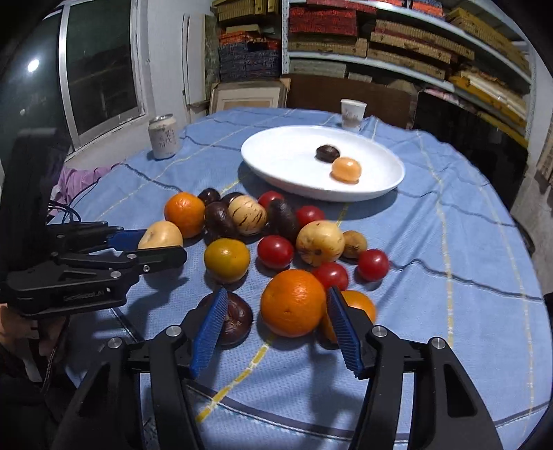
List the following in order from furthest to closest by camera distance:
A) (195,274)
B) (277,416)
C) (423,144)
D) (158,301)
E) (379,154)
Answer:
(423,144) → (379,154) → (195,274) → (158,301) → (277,416)

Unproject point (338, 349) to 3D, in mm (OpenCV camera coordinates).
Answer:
(43, 80, 131)

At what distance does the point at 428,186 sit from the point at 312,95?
1239 millimetres

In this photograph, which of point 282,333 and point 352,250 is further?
point 352,250

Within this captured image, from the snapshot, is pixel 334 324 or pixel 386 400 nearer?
pixel 386 400

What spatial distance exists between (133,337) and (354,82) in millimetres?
1535

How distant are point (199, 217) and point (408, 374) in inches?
8.94

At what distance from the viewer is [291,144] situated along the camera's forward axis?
37.8 cm

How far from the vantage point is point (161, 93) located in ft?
3.507

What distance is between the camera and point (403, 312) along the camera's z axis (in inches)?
5.86

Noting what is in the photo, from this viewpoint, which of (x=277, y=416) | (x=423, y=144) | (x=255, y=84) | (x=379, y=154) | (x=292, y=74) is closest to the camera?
(x=277, y=416)

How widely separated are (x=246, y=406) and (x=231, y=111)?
82.3cm

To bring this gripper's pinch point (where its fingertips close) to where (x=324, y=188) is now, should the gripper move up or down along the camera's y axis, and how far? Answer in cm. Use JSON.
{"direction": "up", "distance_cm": 8.6}

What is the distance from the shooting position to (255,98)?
1.295 m

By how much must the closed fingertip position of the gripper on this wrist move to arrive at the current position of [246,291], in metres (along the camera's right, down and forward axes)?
(-0.026, 0.010, 0.041)

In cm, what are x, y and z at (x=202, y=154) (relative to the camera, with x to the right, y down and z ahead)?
(-15.1, -16.3, 38.6)

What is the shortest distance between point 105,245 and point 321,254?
19.1 cm

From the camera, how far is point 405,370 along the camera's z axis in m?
0.062

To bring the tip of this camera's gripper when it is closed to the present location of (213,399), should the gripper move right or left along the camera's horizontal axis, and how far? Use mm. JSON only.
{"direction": "left", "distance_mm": 42}

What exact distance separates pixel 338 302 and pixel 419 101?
1393 millimetres

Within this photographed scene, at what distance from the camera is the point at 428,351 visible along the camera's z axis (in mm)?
58

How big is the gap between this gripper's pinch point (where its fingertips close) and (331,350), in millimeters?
57

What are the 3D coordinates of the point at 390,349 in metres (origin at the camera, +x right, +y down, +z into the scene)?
(0.042, 0.042, 0.063)

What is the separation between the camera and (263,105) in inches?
51.25

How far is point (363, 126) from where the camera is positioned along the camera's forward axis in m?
0.562

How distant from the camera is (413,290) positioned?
0.164 metres
